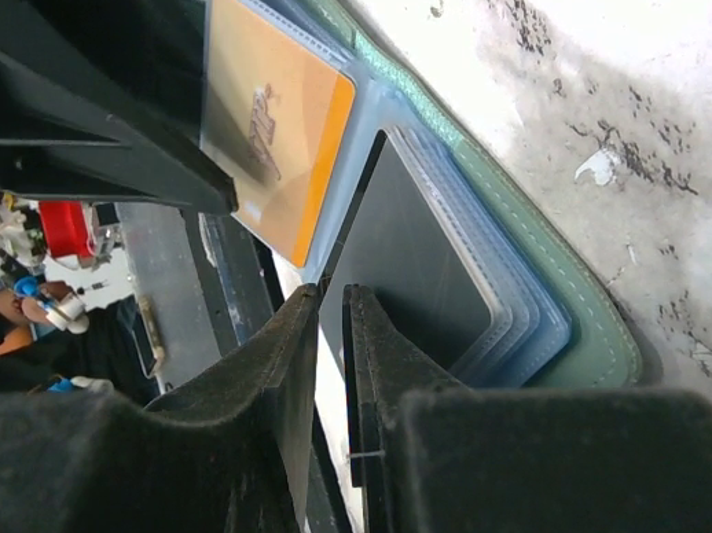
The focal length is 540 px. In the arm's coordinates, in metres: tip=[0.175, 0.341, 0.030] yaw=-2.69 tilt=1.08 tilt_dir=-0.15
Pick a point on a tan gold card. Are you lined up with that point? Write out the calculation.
Tan gold card: at (276, 102)
Where the gripper would land if lowered vertically: (392, 279)
Offset right in the image: about -0.033 m
Offset up in the image: about 0.049 m
Image right, in the arm's axes = (cos(yaw), sin(yaw)) = (cos(-2.69), sin(-2.69)) = (-0.900, -0.436)
Image up, in the arm's axes = (-sin(yaw), cos(yaw)) = (0.436, -0.900)
Move = offset right * image right + offset up * image up = -0.033 * (-0.900, -0.436) + 0.049 * (0.436, -0.900) = (0.051, -0.030) m
Target = tip + move = (0.175, 0.341) + (0.051, -0.030) = (0.226, 0.311) m
Distance to move = sqrt(0.051^2 + (-0.030)^2) = 0.059 m
Lined up (within 0.02 m)? 0.059 >= 0.02, so no
